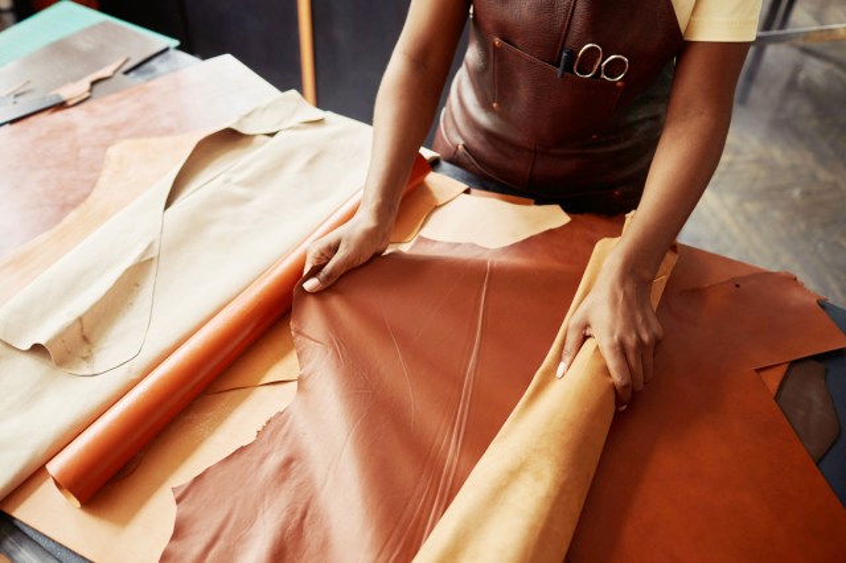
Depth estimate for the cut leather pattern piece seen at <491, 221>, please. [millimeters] 1090mm
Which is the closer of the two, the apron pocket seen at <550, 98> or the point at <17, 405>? the point at <17, 405>
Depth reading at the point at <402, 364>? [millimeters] 870mm
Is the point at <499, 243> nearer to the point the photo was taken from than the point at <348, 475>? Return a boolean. false
